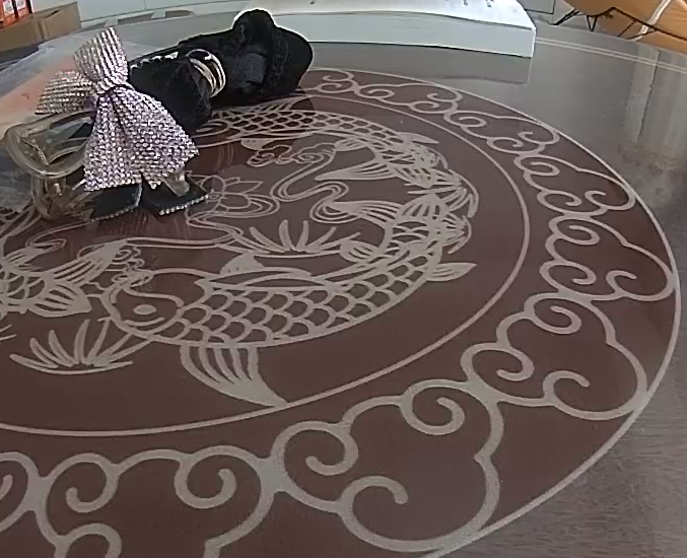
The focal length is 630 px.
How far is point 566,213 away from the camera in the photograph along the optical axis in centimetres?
22.3

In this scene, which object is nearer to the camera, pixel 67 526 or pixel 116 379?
pixel 67 526

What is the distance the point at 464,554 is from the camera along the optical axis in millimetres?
115

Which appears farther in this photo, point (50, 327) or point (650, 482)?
point (50, 327)

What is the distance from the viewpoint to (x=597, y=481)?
12.9 centimetres

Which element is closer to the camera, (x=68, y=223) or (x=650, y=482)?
(x=650, y=482)

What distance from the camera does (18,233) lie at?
227 millimetres

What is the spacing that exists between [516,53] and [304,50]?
15.6cm

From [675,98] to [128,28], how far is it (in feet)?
1.434

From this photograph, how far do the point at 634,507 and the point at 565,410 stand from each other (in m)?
0.031

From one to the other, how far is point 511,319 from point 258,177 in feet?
0.391

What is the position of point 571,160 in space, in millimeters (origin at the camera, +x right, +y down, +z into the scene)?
(98, -57, 263)

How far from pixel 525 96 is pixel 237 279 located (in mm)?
215

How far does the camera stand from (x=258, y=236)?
209 millimetres

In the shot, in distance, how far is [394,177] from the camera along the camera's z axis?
0.796ft

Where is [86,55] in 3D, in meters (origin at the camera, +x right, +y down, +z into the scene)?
(-0.097, -0.094, 0.221)

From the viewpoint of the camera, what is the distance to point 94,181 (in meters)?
0.204

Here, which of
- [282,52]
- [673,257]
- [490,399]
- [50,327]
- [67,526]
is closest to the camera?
[67,526]

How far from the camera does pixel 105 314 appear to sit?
0.592ft

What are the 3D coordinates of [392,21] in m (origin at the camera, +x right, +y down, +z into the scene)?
(0.031, -0.178, 0.400)

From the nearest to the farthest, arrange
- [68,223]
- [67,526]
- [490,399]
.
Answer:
1. [67,526]
2. [490,399]
3. [68,223]

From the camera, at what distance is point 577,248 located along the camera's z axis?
205mm

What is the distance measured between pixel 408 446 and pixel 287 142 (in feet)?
0.560
